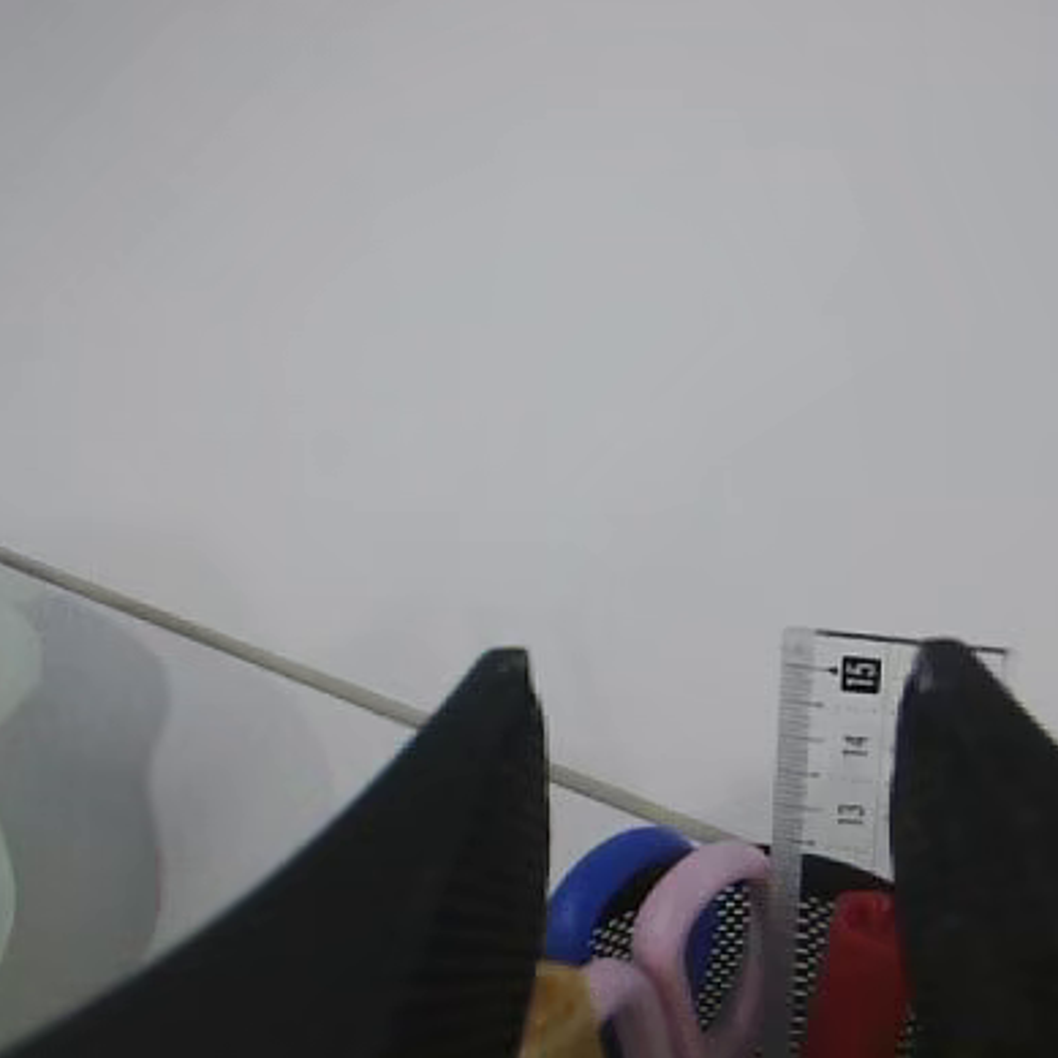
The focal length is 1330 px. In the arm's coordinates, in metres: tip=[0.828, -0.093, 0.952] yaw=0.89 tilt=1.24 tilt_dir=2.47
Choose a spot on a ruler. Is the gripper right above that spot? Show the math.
Ruler: at (844, 678)
Going straight down, the gripper lands at: (712, 1014)
Gap right in the picture: about 0.017 m
Gap up in the picture: about 0.029 m
Picture right, in the arm's axes = (cos(yaw), sin(yaw)) = (cos(0.89), sin(0.89)) = (0.629, 0.777)
Picture up, in the arm's axes = (-sin(yaw), cos(yaw)) = (-0.777, 0.629)
Move = gap right * picture right + gap up * picture up = 0.017 * (0.629, 0.777) + 0.029 * (-0.777, 0.629) = (-0.012, 0.031) m
New position = tip + move = (0.828, -0.093) + (-0.012, 0.031) = (0.816, -0.062) m
Length of the move = sqrt((-0.012)^2 + 0.031^2) = 0.033 m
Lined up (within 0.02 m)? 0.033 >= 0.02, so no
